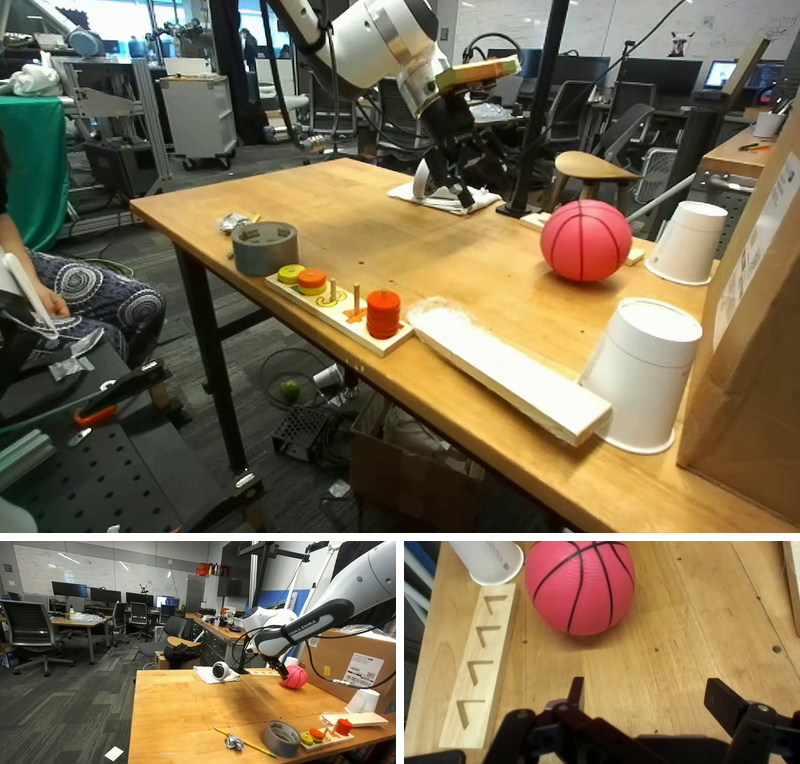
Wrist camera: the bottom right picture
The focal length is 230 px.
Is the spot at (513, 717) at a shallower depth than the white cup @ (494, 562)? Yes
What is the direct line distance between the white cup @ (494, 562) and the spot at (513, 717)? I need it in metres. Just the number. 0.292
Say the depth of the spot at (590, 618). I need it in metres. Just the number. 0.229
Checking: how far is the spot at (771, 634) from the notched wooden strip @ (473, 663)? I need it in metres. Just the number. 0.361
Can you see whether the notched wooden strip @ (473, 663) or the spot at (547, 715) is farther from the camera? notched wooden strip @ (473, 663)
